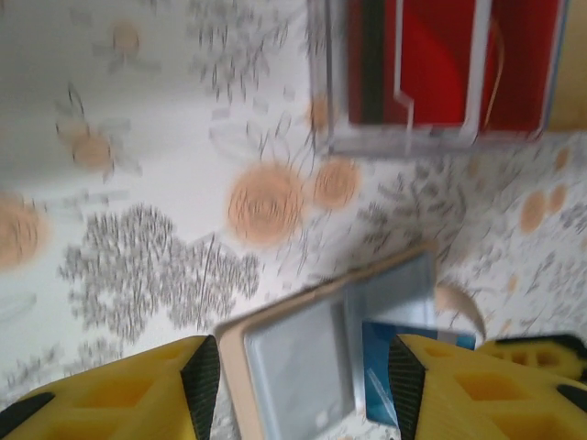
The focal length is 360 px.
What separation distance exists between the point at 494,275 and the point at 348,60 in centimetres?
23.4

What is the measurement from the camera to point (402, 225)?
0.229 metres

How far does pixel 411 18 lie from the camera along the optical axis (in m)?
0.147

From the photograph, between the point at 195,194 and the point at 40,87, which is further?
the point at 195,194

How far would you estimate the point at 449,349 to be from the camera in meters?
0.078

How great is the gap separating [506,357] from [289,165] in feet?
0.484

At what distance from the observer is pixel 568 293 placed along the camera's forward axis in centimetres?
40.0

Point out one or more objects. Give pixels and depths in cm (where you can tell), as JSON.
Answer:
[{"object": "clear rack", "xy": [367, 137]}, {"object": "card holder", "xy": [293, 367], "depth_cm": 21.0}, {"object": "blue credit card", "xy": [378, 371]}]

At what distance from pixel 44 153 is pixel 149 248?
5.2cm

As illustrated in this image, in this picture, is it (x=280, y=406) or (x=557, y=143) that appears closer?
(x=280, y=406)

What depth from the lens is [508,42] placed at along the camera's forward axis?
14.9cm

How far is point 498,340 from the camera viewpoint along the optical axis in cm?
19.1

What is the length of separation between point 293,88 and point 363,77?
0.033 metres

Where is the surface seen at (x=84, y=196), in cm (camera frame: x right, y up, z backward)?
(-8.0, 0.9, -13.4)

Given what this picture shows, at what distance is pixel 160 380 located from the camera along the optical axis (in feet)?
0.218

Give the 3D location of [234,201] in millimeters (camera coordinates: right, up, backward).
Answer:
(-29, 9, -166)

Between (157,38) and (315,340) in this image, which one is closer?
(157,38)

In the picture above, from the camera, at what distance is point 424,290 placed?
9.79 inches
